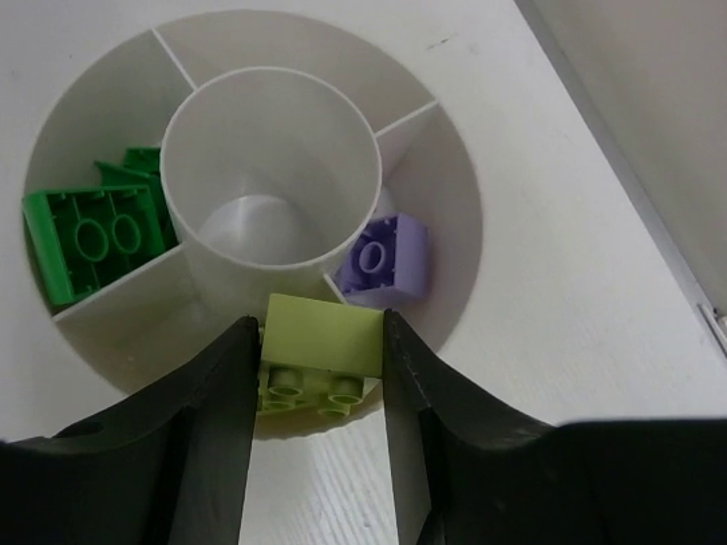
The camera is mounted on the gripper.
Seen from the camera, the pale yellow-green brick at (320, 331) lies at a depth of 135 mm.
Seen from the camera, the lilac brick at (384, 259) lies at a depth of 212 mm.
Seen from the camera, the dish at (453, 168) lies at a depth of 197 mm.
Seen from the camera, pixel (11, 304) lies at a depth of 228 mm.
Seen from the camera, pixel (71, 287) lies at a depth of 145 mm.
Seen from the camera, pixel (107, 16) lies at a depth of 274 mm.
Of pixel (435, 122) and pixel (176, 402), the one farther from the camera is pixel (435, 122).
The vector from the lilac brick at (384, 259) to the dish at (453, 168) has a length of 44 mm.
